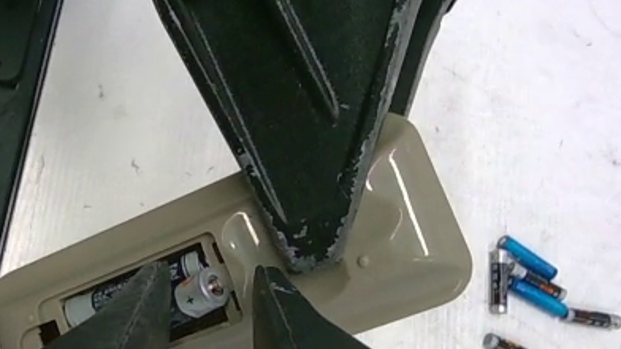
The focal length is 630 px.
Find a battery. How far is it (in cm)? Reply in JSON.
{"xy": [498, 257], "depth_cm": 41.9}
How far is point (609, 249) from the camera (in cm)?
44.3
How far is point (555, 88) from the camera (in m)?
0.47
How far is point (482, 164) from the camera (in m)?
0.44
